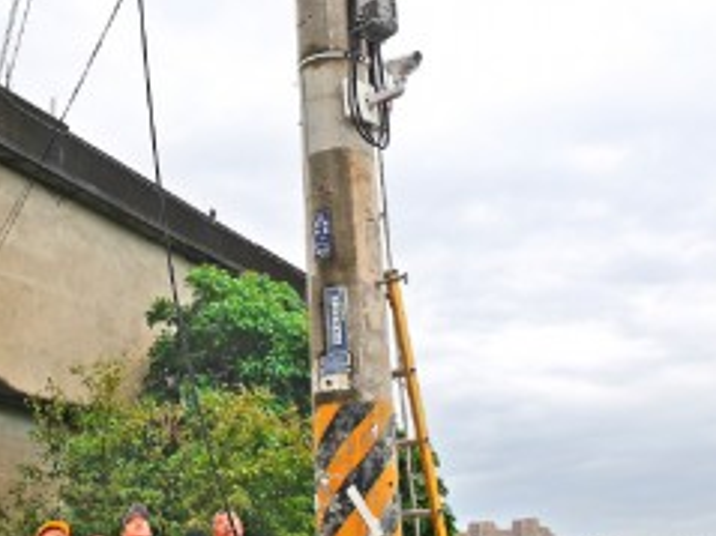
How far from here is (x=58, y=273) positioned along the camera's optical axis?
17.1 metres

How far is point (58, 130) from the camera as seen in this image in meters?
17.2

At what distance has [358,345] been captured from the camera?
6630mm

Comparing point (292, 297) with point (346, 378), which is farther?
point (292, 297)

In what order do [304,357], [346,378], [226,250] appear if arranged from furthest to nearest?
1. [226,250]
2. [304,357]
3. [346,378]

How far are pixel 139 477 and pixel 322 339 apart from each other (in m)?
7.64

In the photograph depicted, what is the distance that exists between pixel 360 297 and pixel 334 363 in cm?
40

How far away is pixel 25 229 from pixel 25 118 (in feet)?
5.60

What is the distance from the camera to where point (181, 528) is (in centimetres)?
1300

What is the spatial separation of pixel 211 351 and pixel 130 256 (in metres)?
2.63

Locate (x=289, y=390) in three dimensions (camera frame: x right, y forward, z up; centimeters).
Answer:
(-103, 1726, -180)

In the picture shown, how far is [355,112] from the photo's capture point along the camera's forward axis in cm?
691

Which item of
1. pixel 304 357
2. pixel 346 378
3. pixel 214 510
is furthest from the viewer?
pixel 304 357

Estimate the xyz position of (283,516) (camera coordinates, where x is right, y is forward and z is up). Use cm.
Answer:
(-84, 1293, -271)

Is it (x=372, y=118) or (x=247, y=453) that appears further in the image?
(x=247, y=453)

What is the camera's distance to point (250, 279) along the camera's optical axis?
59.1 feet

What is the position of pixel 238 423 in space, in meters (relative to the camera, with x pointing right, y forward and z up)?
(-1.37, 13.21, -1.75)

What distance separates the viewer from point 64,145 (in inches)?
691

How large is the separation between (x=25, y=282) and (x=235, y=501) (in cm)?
554

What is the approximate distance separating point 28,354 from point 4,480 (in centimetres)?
187

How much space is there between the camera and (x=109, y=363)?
635 inches

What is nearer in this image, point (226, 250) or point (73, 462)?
point (73, 462)

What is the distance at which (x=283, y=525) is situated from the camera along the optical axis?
12.9m
